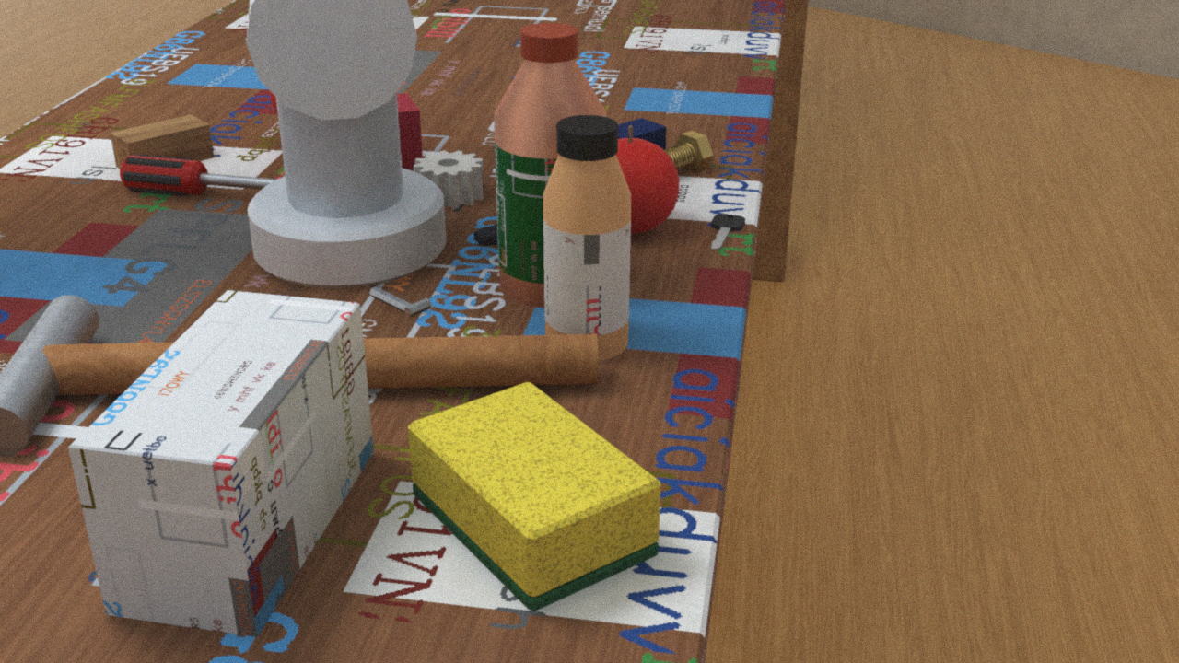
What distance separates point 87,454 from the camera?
44.5cm

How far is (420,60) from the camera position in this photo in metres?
1.129

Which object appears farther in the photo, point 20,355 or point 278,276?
point 278,276

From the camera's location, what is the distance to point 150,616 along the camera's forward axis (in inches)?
18.76

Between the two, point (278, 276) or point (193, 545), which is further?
point (278, 276)

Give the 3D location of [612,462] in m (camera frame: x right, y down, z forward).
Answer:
(0.009, 0.052, 0.508)

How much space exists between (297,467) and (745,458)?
1527 millimetres

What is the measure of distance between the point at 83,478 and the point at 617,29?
86.8cm

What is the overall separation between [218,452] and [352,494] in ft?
0.382

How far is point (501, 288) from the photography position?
72.3 cm

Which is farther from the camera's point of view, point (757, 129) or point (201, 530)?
point (757, 129)

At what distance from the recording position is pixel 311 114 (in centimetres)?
68.3

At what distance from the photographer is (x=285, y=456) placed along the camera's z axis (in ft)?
1.576

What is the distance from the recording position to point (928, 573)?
172.7 centimetres

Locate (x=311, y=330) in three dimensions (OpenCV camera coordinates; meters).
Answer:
(-0.113, -0.001, 0.520)

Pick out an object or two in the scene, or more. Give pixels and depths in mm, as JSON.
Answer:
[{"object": "gear", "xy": [454, 176], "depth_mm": 822}, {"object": "box", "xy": [227, 461], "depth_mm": 436}]

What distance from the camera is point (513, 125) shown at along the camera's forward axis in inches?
26.15

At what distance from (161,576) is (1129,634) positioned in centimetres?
146.0
